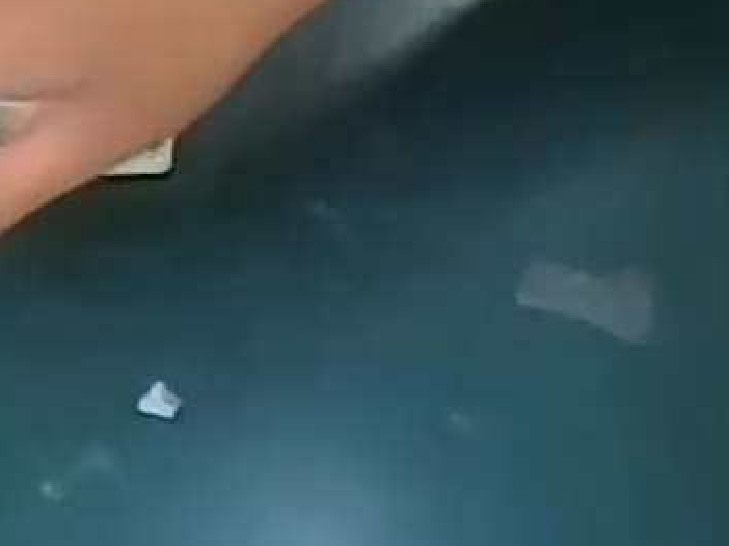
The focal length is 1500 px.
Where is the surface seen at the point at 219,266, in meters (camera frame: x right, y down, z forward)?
(-0.043, -0.002, 0.443)

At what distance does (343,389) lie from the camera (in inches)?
16.73

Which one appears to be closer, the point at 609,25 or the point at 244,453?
the point at 244,453

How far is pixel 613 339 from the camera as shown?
1.431 feet

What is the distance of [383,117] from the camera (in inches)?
18.69

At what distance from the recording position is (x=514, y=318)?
1.433ft

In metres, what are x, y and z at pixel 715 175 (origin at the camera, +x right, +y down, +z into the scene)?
(0.104, -0.029, 0.458)

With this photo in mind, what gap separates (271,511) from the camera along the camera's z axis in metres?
0.410

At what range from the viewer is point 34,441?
0.418 m

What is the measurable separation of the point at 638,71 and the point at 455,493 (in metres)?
0.147

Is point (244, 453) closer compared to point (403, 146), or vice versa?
point (244, 453)

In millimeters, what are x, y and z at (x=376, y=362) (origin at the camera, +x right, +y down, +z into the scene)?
(3, 25, 429)

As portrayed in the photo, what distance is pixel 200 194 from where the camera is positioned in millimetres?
458

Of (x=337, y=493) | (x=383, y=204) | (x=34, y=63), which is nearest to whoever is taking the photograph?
(x=34, y=63)

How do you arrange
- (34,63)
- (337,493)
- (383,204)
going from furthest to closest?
(383,204)
(337,493)
(34,63)

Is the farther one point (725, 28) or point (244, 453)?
point (725, 28)

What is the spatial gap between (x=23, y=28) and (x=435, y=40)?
16.2 centimetres

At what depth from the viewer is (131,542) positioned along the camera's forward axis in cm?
40.6

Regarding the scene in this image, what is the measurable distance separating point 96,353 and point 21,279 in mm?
34

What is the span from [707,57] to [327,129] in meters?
0.119

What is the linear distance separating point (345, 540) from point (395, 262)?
3.36 inches

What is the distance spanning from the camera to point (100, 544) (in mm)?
406

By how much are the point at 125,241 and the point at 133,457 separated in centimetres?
6.7
